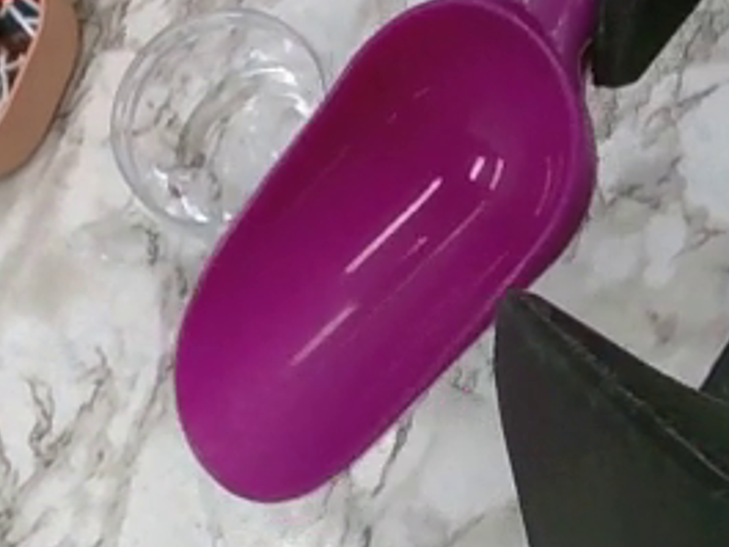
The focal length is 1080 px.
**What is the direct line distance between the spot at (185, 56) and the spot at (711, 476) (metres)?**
0.388m

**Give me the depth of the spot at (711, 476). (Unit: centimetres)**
I'd estimate 8.9cm.

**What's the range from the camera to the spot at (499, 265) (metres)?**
The depth is 0.220m.

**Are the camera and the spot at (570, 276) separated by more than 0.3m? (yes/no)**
Yes

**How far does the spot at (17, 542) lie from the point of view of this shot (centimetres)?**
It's about 43.0cm away.

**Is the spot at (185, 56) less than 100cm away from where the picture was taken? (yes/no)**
Yes

